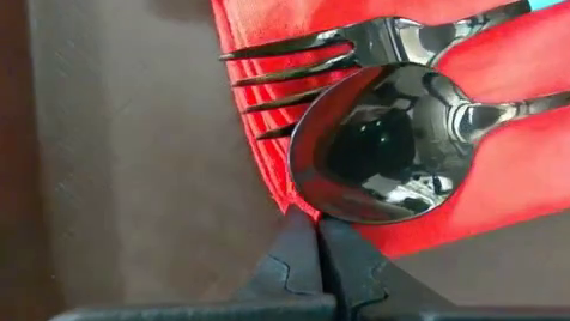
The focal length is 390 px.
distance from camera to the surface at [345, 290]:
6 cm
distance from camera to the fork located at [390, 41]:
11 cm
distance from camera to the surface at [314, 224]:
10 cm
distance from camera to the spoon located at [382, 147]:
11 cm
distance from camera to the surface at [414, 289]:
6 cm
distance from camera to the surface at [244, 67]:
11 cm
